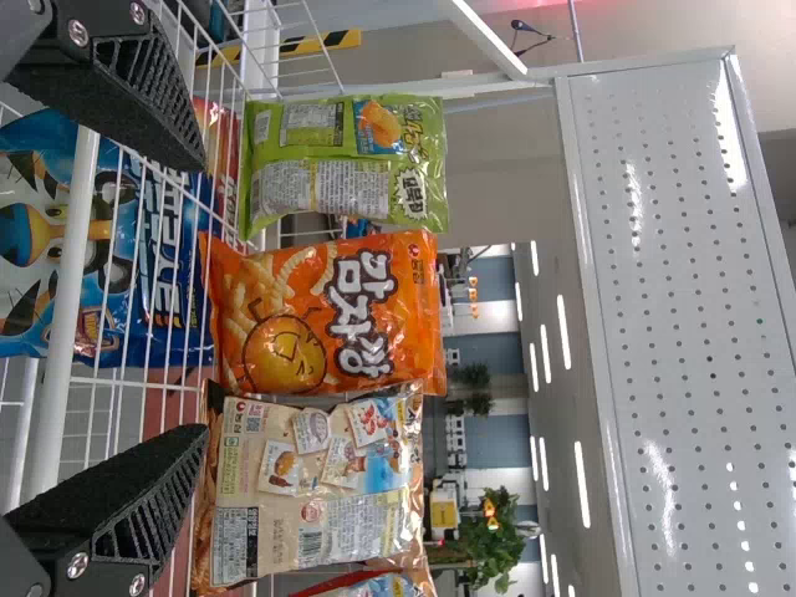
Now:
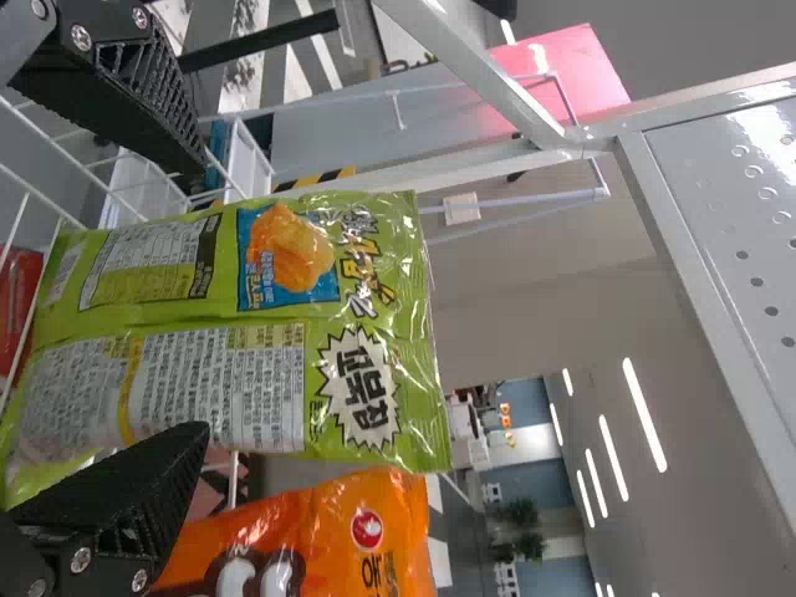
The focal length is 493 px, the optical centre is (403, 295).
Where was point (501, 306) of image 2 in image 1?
[481, 180]
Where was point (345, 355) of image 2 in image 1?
[406, 179]
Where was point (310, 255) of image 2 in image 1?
[390, 130]
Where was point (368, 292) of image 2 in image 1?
[416, 151]
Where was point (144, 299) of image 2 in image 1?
[312, 143]
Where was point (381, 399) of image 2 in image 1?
[420, 200]
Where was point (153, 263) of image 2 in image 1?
[313, 125]
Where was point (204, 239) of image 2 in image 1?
[337, 116]
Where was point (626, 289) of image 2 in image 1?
hidden
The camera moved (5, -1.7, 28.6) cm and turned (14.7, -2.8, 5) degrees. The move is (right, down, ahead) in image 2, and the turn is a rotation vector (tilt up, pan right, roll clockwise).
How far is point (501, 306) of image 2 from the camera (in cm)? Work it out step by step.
Same point in image 1: (481, 180)
Lens distortion: small
With the camera's turn undone = (481, 180) rotated by (-14.7, 2.8, -5) degrees = (499, 301)
Shift in y = 301 - 306 = -5 px, too small to triangulate
Depth by eye ≈ 156.3 cm
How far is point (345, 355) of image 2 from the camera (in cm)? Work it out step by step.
Same point in image 1: (406, 179)
Lens distortion: small
With the camera's turn undone = (406, 179) rotated by (-14.7, 2.8, -5) degrees = (425, 307)
Shift in x = 425 - 345 = 80 px
Pixels from centre = 425 - 403 = 22 px
Depth = (focal length · move right - pixels from centre · move ahead) / shift = (493 · 5 - 22 · 28.6) / 80 = (2465 - 629.2) / 80 = 1835.8 / 80 = 22.9 cm
